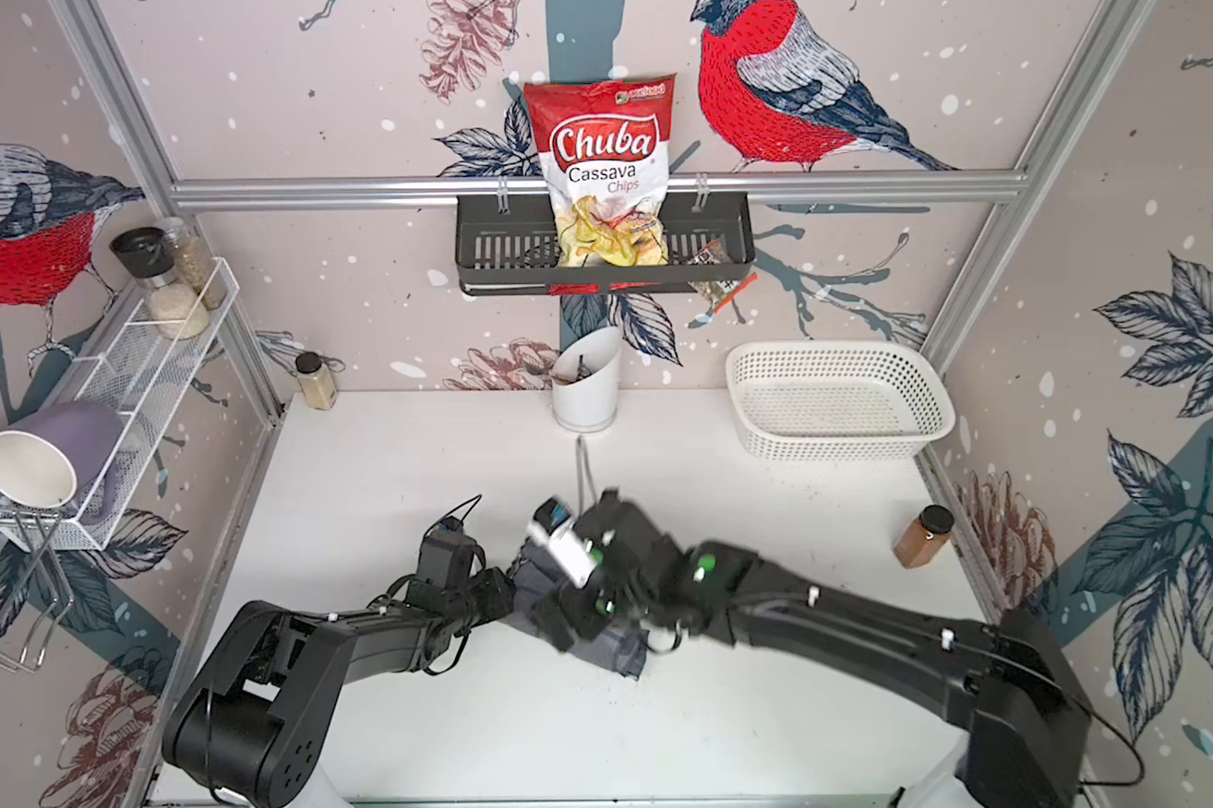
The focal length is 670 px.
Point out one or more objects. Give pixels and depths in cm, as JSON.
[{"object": "black lid spice jar", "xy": [149, 254], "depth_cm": 79.1}, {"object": "small yellow spice jar", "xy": [317, 378], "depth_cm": 118.2}, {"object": "clear glass jar", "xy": [195, 266], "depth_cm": 86.7}, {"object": "purple white cup", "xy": [40, 465], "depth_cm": 62.2}, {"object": "white perforated plastic basket", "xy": [795, 400], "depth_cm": 123.1}, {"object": "red handled brush", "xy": [705, 319], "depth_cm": 117.8}]
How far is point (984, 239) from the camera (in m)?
1.020
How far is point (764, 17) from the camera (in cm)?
82.0
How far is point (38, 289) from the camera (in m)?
0.749
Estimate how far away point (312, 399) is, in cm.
123.4
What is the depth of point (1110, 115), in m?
0.844
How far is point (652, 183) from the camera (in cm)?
86.0
